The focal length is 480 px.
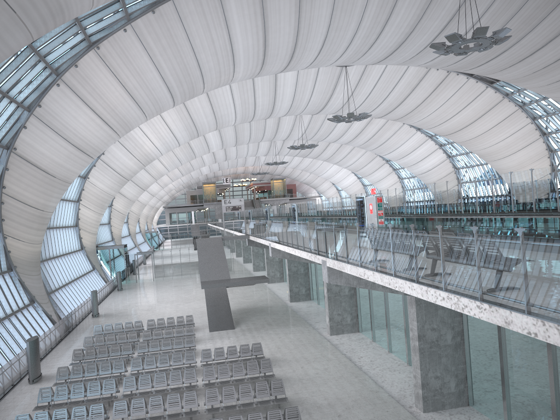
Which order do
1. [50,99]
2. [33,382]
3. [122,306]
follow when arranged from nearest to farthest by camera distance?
[33,382]
[50,99]
[122,306]

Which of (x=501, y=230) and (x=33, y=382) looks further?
(x=33, y=382)

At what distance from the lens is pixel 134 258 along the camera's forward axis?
169 feet

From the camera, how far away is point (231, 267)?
5336 cm

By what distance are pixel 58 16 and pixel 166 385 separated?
12689 millimetres

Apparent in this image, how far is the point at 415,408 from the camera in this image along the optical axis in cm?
1542

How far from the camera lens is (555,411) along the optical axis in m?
11.5

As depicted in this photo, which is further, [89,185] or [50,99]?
[89,185]

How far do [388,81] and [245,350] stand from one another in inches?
1347

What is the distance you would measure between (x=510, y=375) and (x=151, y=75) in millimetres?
22678

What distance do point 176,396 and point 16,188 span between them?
671 inches

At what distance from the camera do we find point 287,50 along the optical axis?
30323mm

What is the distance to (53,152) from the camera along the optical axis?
88.2 ft

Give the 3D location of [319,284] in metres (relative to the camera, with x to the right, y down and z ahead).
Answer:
(2.63, 5.02, 32.64)

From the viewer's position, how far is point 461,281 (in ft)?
23.8

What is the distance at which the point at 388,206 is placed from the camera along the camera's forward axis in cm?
2496

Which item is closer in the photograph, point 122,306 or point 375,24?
point 375,24

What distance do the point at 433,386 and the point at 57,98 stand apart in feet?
72.0

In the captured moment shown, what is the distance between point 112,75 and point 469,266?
76.5 ft

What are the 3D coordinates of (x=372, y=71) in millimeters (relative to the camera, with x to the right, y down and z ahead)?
(8657, -12972, 45561)

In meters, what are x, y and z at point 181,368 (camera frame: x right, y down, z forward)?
(-3.96, 6.41, 19.57)

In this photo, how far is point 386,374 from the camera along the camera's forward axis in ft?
61.1

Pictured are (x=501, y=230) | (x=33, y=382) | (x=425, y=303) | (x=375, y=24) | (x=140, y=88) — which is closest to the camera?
(x=501, y=230)
